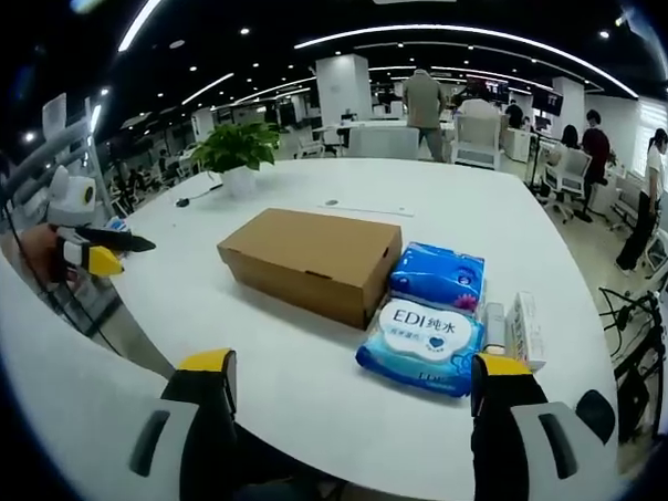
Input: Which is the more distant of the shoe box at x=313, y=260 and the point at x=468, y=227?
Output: It's the point at x=468, y=227.
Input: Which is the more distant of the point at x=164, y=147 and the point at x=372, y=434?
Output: It's the point at x=164, y=147.
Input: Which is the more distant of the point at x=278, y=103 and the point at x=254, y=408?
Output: It's the point at x=278, y=103.
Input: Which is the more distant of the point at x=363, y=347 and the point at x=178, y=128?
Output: It's the point at x=178, y=128.
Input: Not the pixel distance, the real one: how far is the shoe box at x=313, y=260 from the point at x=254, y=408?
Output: Approximately 220mm.
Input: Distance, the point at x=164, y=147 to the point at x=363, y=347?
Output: Roughly 7403mm in a straight line.
